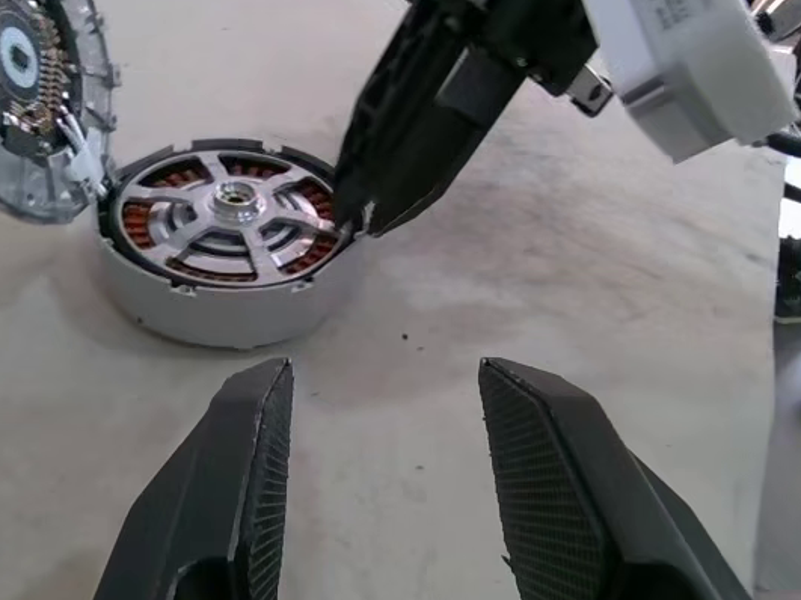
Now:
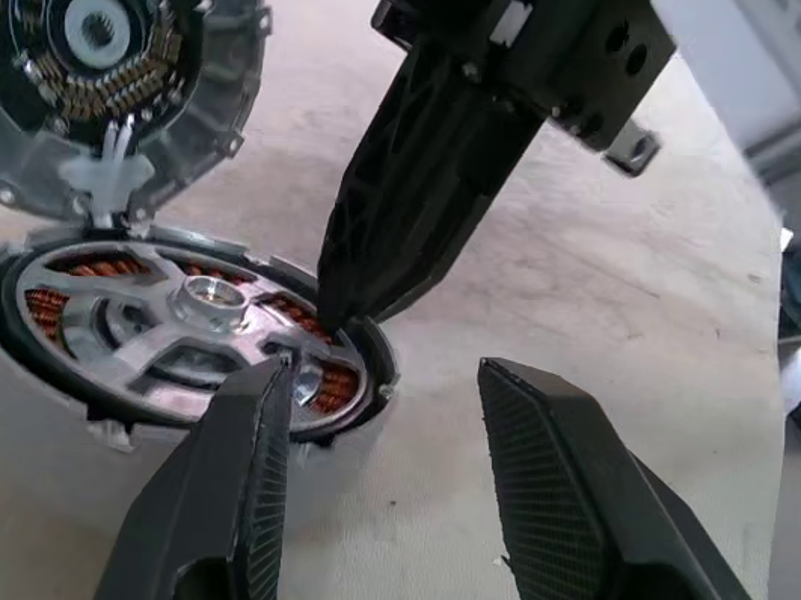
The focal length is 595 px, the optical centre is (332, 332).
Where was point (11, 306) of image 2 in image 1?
moved
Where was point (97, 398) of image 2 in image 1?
moved
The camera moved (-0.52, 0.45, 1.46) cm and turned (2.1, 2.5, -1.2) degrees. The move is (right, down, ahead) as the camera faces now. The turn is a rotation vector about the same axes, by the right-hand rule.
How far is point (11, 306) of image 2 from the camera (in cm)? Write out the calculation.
Match in image 1: it moved, so can't triangulate
Depth: about 10.5 cm
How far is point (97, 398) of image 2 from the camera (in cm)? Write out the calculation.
Match in image 1: it moved, so can't triangulate
Depth: about 9.7 cm
